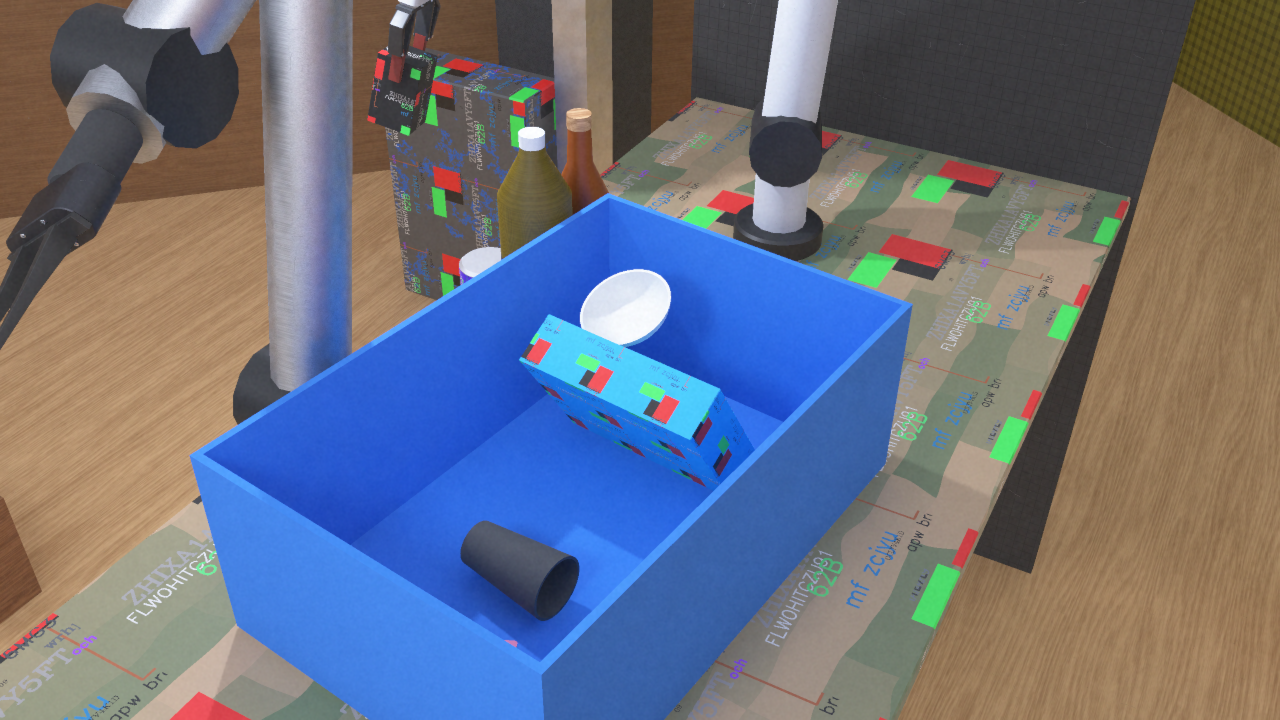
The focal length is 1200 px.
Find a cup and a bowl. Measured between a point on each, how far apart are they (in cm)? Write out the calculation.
Cup: at (521, 568), depth: about 115.6 cm
Bowl: at (627, 307), depth: about 135.2 cm
Offset in the image plane: about 27.8 cm
Depth offset = 135.2 - 115.6 = 19.6 cm
Straight-line distance = sqrt(offset in the image plane^2 + depth offset^2) = sqrt(27.8^2 + 19.6^2) = 34.0 cm
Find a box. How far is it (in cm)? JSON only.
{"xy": [638, 402], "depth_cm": 122.1}
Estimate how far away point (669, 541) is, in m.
0.97
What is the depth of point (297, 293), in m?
1.18
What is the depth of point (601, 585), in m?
1.22
